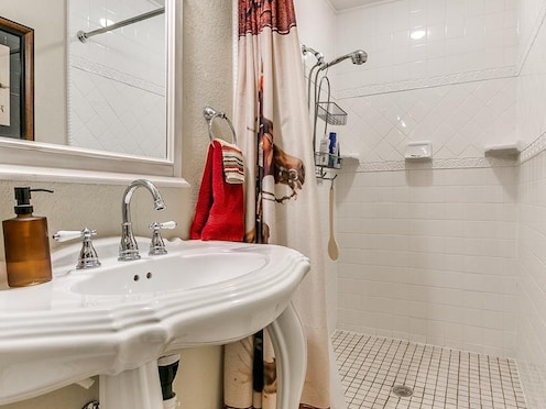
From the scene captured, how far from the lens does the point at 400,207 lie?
2321mm

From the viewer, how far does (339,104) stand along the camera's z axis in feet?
8.13

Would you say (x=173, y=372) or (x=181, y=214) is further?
(x=181, y=214)

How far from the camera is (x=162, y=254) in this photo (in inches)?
37.4

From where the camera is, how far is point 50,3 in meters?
0.85

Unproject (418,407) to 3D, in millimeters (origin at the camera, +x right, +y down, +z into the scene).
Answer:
(657, 906, 1616)

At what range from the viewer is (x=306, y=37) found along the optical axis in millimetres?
2030

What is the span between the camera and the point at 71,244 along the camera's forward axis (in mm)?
879

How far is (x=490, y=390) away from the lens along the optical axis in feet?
5.72

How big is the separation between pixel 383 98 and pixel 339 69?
38 centimetres

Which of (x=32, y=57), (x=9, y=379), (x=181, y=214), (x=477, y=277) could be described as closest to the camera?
(x=9, y=379)

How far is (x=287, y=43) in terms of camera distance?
1.33 metres

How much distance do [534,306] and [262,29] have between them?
159 centimetres

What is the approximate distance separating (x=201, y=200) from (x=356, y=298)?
5.36 feet

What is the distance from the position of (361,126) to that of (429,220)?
0.77 metres

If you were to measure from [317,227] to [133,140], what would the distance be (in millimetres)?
686

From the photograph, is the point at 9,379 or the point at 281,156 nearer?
the point at 9,379

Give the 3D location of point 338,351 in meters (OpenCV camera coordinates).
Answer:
(0.41, 0.90, 2.23)

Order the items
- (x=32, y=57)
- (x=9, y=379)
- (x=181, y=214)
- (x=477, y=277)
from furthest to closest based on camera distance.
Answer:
1. (x=477, y=277)
2. (x=181, y=214)
3. (x=32, y=57)
4. (x=9, y=379)

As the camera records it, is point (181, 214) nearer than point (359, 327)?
Yes

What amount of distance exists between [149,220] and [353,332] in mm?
1888

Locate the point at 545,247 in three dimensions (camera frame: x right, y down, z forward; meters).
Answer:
(1.01, 0.16, 1.28)

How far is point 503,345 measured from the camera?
2082mm
